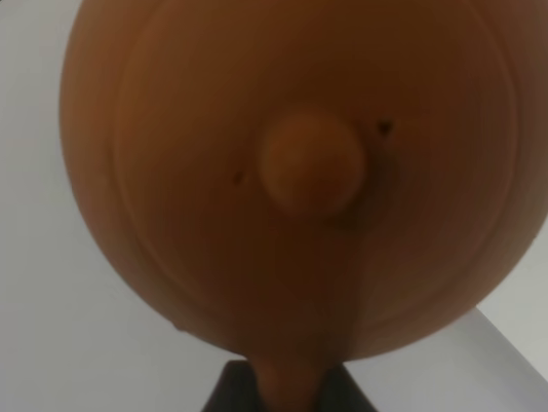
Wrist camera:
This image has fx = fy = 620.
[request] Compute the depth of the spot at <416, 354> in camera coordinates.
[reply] ~31.2 centimeters
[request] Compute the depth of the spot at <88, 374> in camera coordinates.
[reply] ~31.6 centimeters
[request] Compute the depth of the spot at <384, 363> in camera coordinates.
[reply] ~31.3 centimeters
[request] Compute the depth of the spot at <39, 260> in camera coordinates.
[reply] ~30.1 centimeters
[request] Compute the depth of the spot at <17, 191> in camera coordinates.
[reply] ~29.4 centimeters
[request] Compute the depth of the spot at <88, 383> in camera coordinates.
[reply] ~31.6 centimeters
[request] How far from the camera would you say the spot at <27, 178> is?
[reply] ~29.3 centimeters
